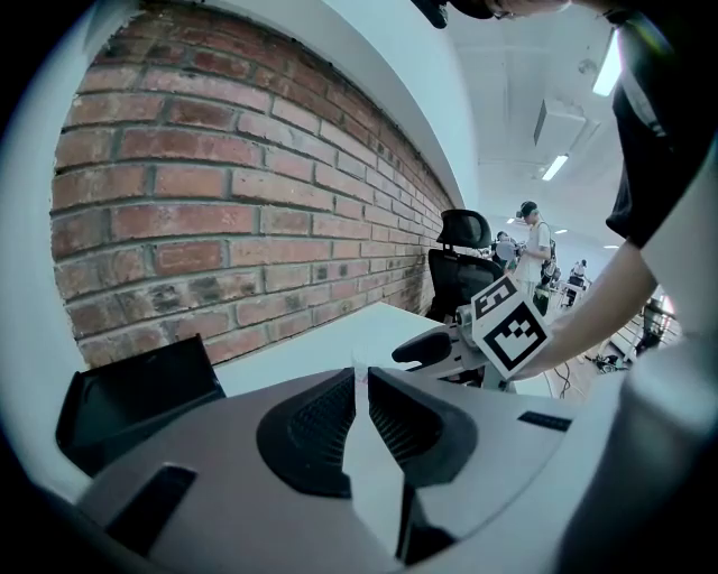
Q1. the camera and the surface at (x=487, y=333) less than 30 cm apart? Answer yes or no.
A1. yes

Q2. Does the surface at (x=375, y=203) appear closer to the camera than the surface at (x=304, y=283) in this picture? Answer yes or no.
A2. no

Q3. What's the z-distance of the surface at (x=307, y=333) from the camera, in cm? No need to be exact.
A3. 42 cm

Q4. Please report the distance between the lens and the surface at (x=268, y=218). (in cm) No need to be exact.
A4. 29 cm

